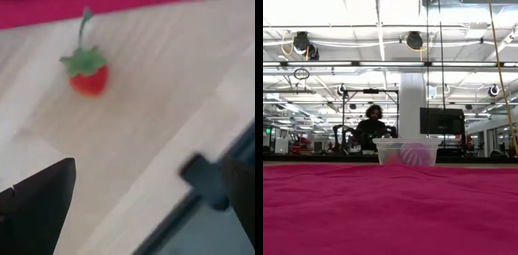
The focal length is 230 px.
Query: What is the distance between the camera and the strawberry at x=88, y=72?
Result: 139 mm
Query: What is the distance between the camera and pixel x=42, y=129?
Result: 164 mm
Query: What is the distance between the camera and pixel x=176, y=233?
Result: 205 mm
